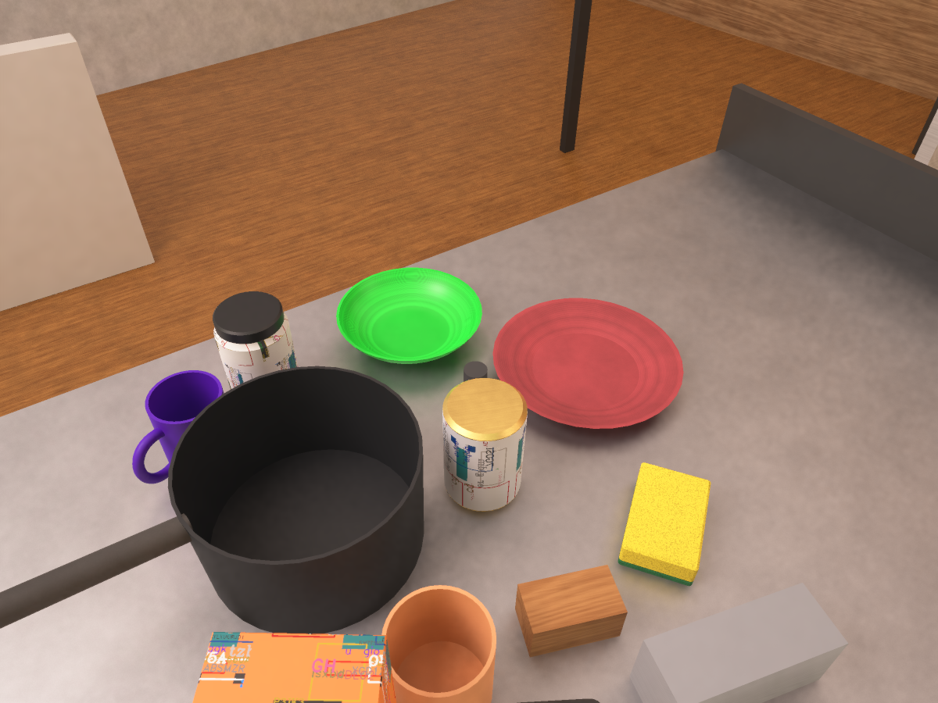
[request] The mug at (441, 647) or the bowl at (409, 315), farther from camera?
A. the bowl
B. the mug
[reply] A
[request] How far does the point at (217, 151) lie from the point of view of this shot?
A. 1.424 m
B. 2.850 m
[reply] B
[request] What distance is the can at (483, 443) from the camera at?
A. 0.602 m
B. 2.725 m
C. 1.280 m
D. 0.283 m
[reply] A
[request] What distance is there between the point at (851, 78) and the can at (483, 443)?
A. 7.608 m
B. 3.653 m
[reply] B
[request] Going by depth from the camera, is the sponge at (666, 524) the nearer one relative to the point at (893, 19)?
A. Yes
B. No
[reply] A
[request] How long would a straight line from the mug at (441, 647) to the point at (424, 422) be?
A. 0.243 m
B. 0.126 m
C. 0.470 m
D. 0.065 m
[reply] A
